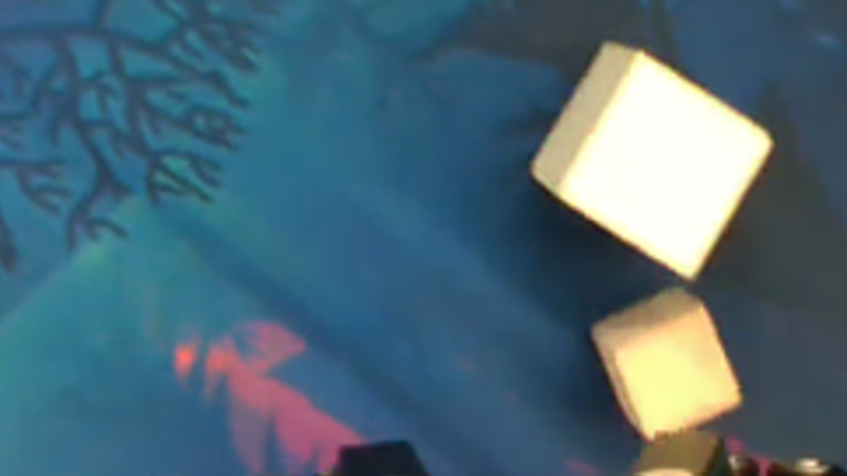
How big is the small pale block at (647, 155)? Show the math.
Actual span ≈ 3.8 cm
Edges: (569, 107), (736, 209)
Span in pixels = √((736 − 569)² + (209 − 107)²) = 196 px
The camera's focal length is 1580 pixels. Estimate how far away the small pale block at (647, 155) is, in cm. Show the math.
Distance = focal length × actual span ÷ span in pixels = 1580 × 3.8 ÷ 196 = 30.6 cm
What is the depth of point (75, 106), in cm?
30.1
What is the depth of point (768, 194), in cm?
32.8
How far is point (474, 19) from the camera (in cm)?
31.4
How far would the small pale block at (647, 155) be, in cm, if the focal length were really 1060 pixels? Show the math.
Distance = focal length × actual span ÷ span in pixels = 1060 × 3.8 ÷ 196 = 20.6 cm
